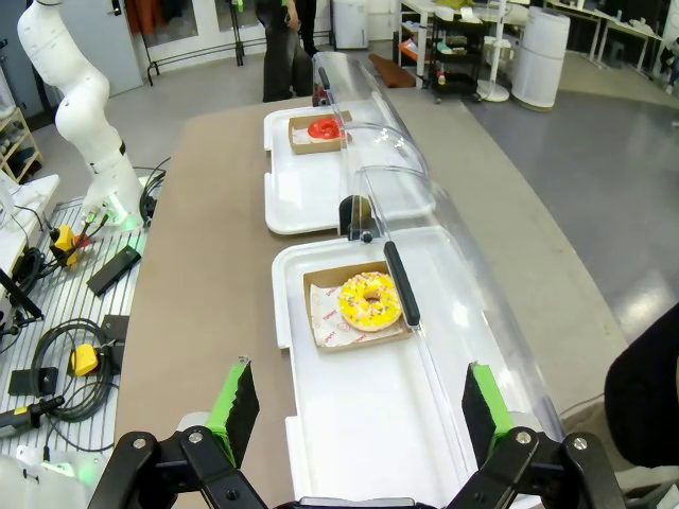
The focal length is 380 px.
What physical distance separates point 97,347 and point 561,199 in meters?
2.382

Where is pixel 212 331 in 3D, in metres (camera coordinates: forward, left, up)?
(0.549, 0.191, -0.102)

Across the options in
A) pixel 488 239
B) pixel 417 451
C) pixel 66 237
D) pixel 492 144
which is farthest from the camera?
pixel 492 144

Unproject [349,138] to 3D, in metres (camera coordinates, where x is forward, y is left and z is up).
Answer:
(0.547, -0.014, 0.184)

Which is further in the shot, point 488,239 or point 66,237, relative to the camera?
point 488,239

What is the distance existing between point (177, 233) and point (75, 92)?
1.455ft

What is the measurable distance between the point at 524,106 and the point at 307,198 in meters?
2.961

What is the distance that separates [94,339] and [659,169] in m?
3.708

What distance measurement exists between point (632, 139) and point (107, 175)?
3.789 meters

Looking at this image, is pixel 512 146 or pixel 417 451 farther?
pixel 512 146

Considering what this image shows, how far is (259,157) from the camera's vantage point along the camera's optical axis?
84.3 cm

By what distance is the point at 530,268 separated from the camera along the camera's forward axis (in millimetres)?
1726

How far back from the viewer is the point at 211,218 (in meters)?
0.713

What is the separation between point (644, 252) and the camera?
5.779ft

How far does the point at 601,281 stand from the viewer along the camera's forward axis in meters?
1.653

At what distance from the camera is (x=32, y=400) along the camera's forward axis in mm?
587

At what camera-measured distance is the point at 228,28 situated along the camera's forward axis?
11.862 feet

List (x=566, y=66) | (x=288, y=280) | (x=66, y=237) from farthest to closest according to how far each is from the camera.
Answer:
(x=566, y=66) > (x=66, y=237) > (x=288, y=280)

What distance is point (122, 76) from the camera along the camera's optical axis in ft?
11.275

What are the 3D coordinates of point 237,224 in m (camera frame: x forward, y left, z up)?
(0.698, 0.192, 0.073)

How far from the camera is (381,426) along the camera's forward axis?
44.0 centimetres

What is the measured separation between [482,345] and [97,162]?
3.052 ft
